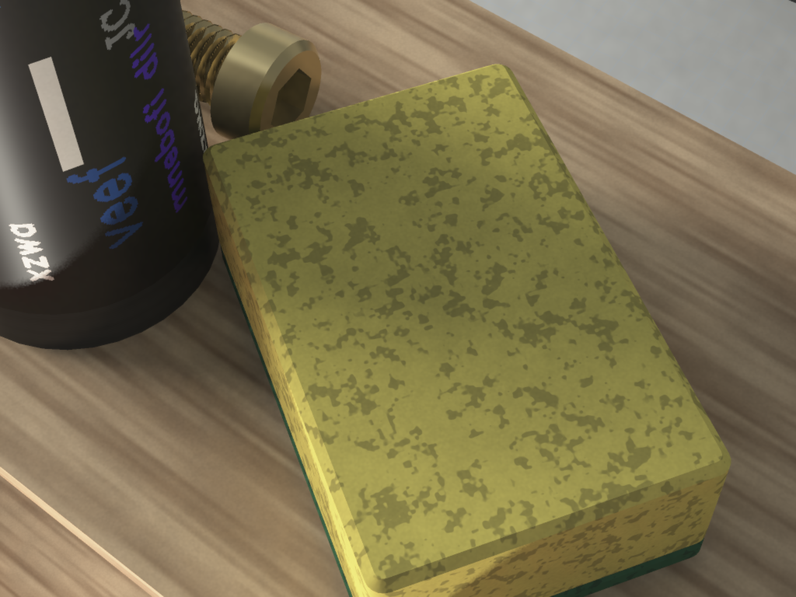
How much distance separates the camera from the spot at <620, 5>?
206.7 cm

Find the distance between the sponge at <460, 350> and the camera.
29.3 cm

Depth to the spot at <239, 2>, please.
40.7 cm

